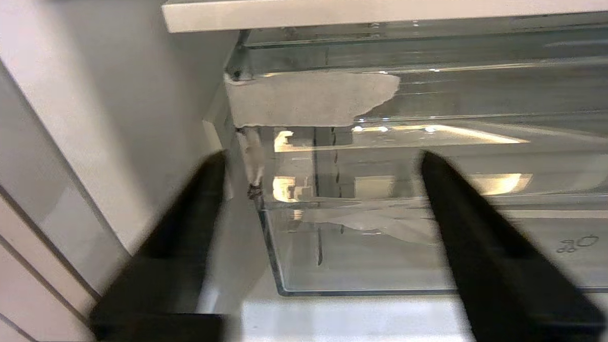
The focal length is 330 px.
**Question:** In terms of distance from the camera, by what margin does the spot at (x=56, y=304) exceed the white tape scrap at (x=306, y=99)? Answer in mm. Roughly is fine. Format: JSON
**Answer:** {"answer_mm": 85}

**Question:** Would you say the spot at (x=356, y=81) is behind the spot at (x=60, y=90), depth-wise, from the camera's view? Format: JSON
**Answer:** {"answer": true}

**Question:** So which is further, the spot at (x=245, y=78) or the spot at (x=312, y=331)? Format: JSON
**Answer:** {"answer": "spot at (x=312, y=331)"}

